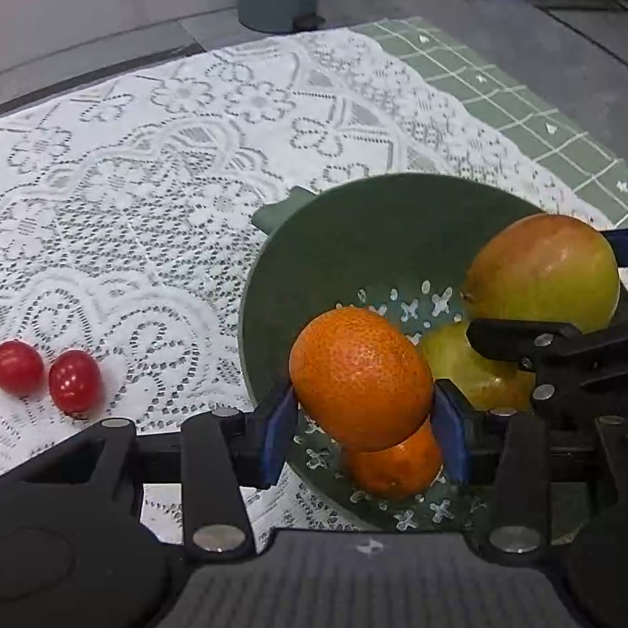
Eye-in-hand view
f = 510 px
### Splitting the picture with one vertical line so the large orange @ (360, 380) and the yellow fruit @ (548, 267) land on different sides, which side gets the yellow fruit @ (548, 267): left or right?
right

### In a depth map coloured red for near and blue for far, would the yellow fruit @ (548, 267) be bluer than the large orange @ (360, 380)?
yes

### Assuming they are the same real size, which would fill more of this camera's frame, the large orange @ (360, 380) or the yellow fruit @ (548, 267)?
the large orange

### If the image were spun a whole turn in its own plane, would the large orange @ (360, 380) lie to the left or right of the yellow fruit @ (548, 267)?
left

